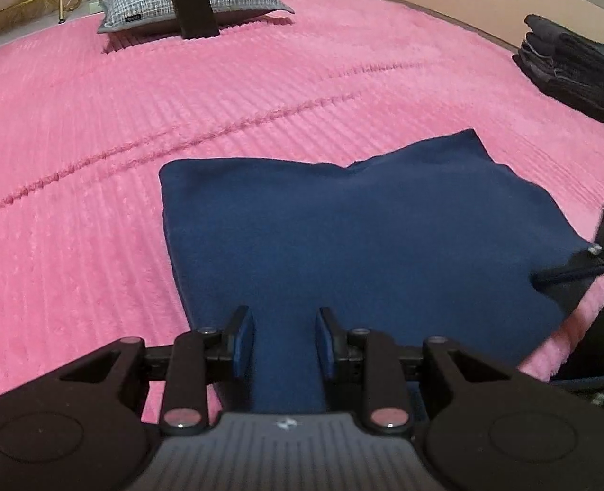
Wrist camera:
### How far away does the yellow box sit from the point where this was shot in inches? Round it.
not in view

### Any grey checked pillow in view?
yes

### How far is the point at (206, 194) from where the picture was taken in inches? Round it.
9 inches

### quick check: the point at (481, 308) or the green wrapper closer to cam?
no green wrapper in this image

### What's the depth of the point at (342, 147) in this frame in inches? Round it.
13 inches

### Assess if the pink bedspread at (56, 195) is at a larger distance from the camera than the point at (185, 376).
yes

